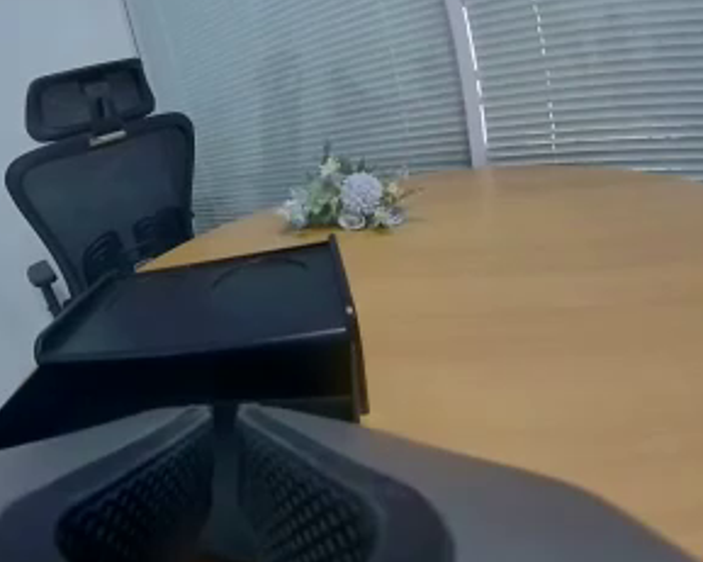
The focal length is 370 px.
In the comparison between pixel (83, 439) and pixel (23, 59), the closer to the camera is pixel (83, 439).
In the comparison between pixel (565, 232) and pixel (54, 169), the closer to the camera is pixel (565, 232).
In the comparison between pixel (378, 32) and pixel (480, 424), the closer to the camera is pixel (480, 424).
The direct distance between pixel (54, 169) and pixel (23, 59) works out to 0.701 m.
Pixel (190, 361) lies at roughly 0.205 m from the camera.
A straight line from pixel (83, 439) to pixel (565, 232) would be 0.491 m long.
